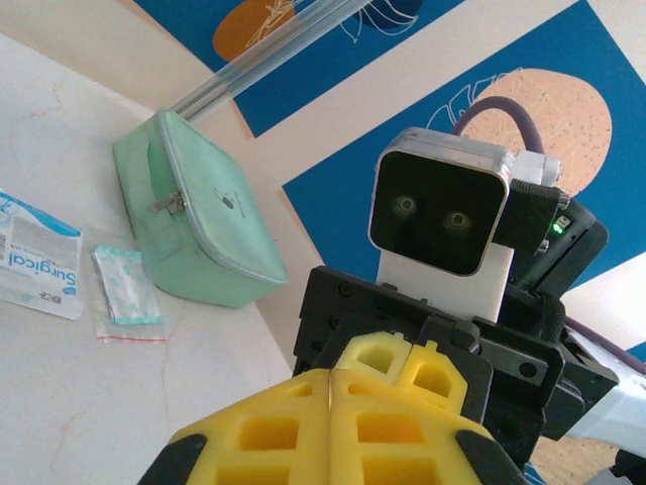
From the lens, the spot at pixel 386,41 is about 28.7 inches away.
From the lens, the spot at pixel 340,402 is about 2.9 inches away.
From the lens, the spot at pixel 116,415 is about 12.9 inches away.
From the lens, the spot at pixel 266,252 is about 23.5 inches away.
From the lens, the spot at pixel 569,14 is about 26.5 inches away.
